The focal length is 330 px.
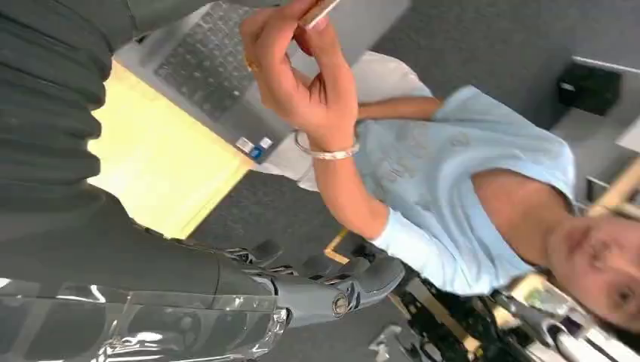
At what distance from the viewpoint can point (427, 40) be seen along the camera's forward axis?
1.776 meters

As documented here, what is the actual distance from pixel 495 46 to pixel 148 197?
229.4 cm

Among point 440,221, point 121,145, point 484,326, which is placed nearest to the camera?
point 121,145

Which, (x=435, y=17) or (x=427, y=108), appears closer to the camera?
(x=427, y=108)

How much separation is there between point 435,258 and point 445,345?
131.7 cm

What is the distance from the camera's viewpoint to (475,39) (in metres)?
1.955

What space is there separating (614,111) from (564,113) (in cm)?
41.6

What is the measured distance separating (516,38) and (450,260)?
2132 mm

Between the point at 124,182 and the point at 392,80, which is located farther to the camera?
the point at 392,80

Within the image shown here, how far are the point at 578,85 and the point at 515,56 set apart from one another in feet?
2.288

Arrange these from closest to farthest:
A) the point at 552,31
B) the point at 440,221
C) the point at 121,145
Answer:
the point at 121,145
the point at 440,221
the point at 552,31

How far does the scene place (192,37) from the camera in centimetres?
39.6

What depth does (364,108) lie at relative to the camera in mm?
833

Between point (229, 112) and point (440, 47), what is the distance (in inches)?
68.33

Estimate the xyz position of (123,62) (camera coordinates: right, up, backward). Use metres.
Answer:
(-0.226, 0.139, -0.372)

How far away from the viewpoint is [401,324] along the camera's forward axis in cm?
323.2

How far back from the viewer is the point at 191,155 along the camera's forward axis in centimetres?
49.1

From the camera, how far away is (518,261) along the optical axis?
591 mm

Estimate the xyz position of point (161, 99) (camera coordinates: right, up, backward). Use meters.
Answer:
(-0.210, 0.112, -0.430)

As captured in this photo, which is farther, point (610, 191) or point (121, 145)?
point (610, 191)

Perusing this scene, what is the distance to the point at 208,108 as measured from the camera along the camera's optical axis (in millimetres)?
452

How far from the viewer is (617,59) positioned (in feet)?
9.703

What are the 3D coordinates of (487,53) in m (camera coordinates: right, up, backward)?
(1.075, 0.835, -2.076)
